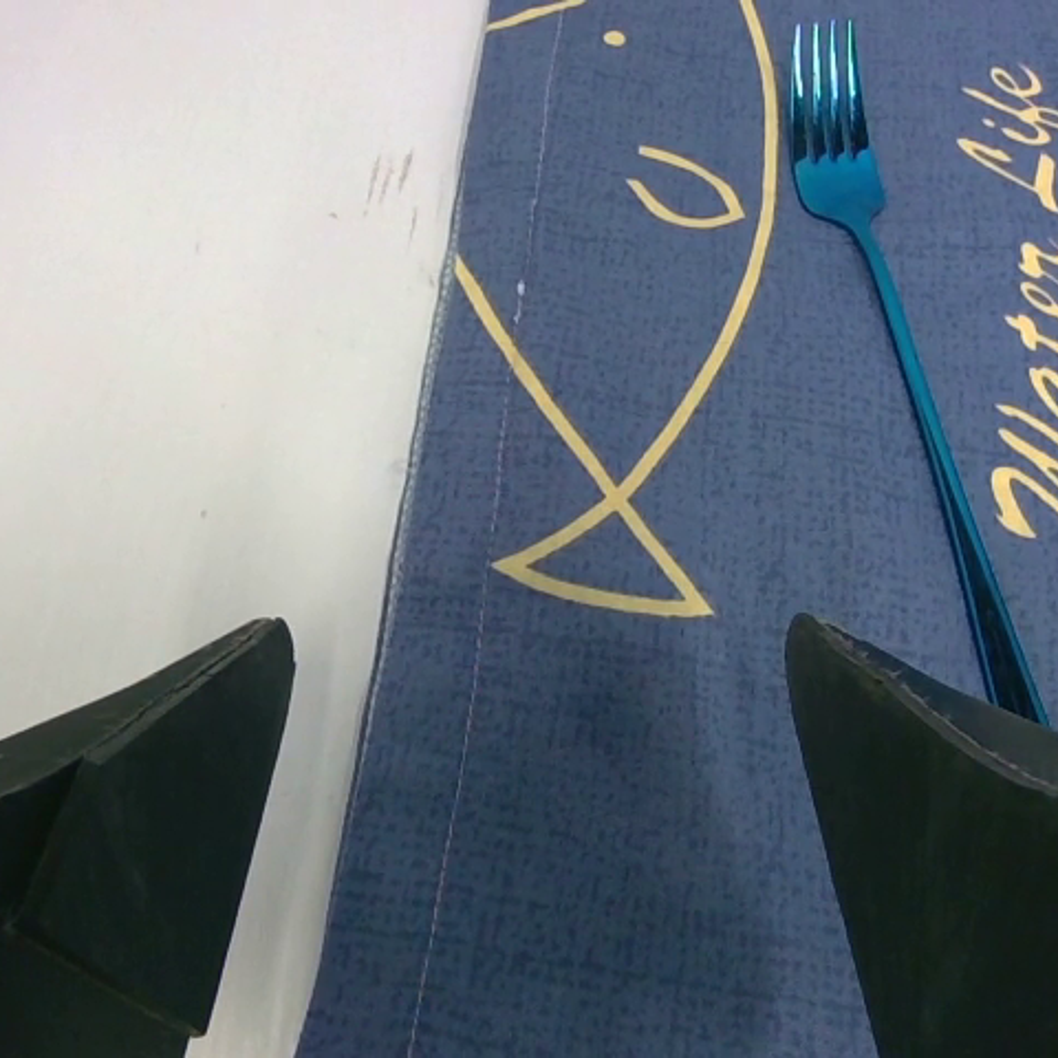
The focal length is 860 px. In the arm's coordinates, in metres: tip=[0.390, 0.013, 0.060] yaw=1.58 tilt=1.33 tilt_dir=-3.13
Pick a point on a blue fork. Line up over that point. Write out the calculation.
Blue fork: at (834, 159)
Where the gripper would land: (534, 695)
Error right in the picture: about 0.082 m
Error up in the picture: about 0.151 m
Picture right, in the arm's axes = (cos(yaw), sin(yaw)) = (cos(1.58), sin(1.58)) = (-0.009, 1.000)
Picture up, in the arm's axes = (-sin(yaw), cos(yaw)) = (-1.000, -0.009)
Move = error right * picture right + error up * picture up = 0.082 * (-0.009, 1.000) + 0.151 * (-1.000, -0.009) = (-0.152, 0.081) m
Goal = tip + move = (0.390, 0.013) + (-0.152, 0.081) = (0.238, 0.094) m
Length of the move = sqrt((-0.152)^2 + 0.081^2) = 0.172 m
Lined up before moving (within 0.02 m)? 0.172 >= 0.02, so no
